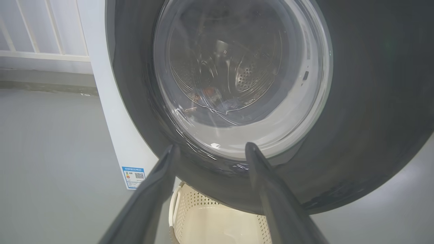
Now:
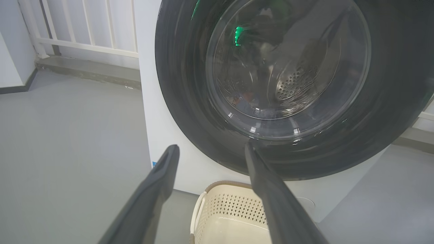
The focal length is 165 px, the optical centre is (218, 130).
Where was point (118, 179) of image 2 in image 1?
[86, 191]
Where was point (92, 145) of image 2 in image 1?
[51, 162]
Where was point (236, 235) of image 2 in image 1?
[216, 221]
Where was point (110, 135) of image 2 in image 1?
[71, 147]
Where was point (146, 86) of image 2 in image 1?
[102, 89]
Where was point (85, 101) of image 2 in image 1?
[36, 115]
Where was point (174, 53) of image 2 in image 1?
[126, 53]
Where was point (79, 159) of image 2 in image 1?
[39, 178]
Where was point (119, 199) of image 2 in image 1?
[91, 211]
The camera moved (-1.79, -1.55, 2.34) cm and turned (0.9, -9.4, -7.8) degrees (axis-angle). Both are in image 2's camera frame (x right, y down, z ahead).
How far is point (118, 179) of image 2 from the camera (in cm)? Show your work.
Match in image 1: (86, 191)
Lens distortion: too large to triangulate
Depth ≈ 61.4 cm
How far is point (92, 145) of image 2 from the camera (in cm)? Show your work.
Match in image 1: (51, 162)
Lens distortion: too large to triangulate
Depth ≈ 74.0 cm
